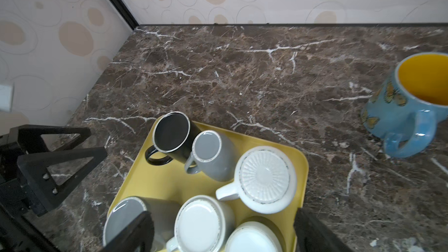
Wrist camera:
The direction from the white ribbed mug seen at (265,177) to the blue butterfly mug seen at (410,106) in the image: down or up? Up
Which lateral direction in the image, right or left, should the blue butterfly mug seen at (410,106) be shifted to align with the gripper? Left
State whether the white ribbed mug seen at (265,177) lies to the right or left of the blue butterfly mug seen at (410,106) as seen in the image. Left
